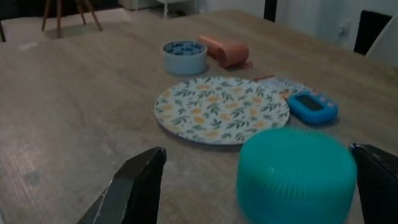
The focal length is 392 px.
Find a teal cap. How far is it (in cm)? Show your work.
Pixel: (295, 182)
Edge pixels: (238, 176), (353, 195)
Apparent size = sqrt((353 - 238)^2 + (195 - 176)^2) = 117 px
True size ≈ 2.9 cm
Depth = focal length * true size / apparent size = 392 * 2.9 / 117 = 9.7 cm
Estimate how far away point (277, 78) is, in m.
0.65
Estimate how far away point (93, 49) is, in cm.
74.9
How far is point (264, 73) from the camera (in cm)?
68.1
